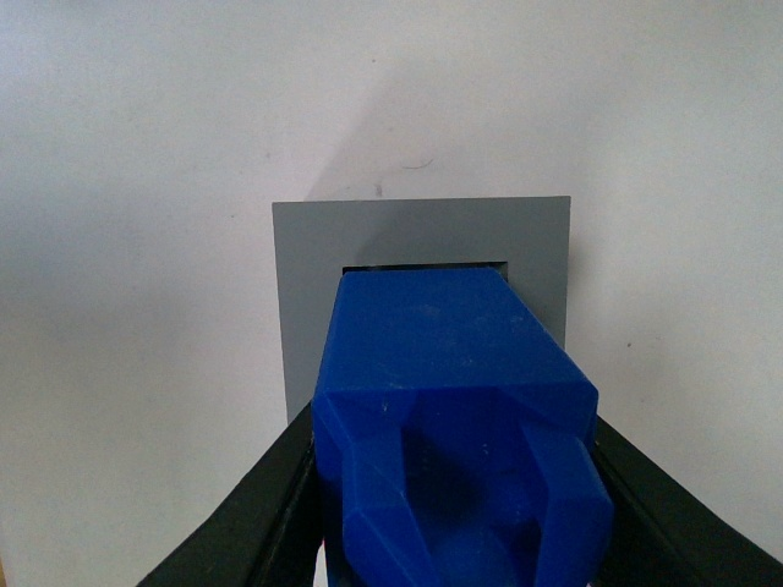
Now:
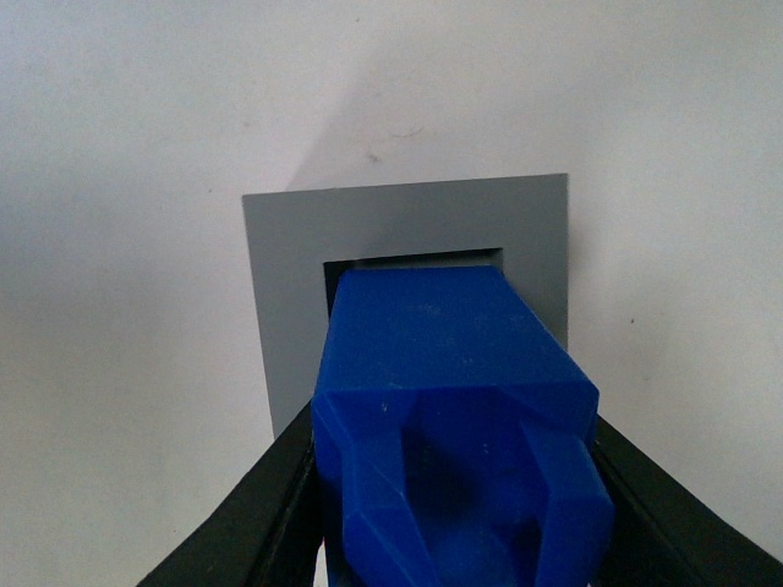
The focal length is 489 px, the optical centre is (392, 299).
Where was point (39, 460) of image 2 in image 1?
[66, 465]
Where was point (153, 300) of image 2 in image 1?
[177, 316]
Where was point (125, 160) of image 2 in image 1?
[155, 187]
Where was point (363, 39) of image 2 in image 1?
[378, 78]
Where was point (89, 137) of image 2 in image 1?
[124, 165]
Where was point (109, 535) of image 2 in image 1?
[128, 537]
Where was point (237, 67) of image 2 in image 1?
[261, 103]
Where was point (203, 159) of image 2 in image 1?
[227, 186]
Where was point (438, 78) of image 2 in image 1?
[446, 115]
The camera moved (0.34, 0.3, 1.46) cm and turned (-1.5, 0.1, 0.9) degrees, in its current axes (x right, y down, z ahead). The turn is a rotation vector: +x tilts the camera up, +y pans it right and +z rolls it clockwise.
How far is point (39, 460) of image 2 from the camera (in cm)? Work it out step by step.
Match in image 1: (66, 465)
Lens distortion: small
Corrected for the turn = (66, 465) rotated by (1.5, -0.1, -0.9) degrees = (70, 456)
Disparity in x = 70 − 39 = 31 px
Pixels from centre = 70 − 392 = -322 px
Depth = (focal length × move right − pixels from centre × move ahead) ÷ disparity = (489 × 0.34 − (-322) × 1.46) ÷ 31 = (166.26 − (-470.12)) ÷ 31 = 636.38 ÷ 31 = 20.5 cm
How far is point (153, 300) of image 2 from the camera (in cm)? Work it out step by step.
Match in image 1: (177, 316)
Lens distortion: small
Corrected for the turn = (177, 316) rotated by (1.5, -0.1, -0.9) degrees = (176, 307)
Disparity in x = 176 − 153 = 23 px
Pixels from centre = 176 − 392 = -216 px
Depth = (focal length × move right − pixels from centre × move ahead) ÷ disparity = (489 × 0.34 − (-216) × 1.46) ÷ 23 = (166.26 − (-315.36)) ÷ 23 = 481.62 ÷ 23 = 20.9 cm
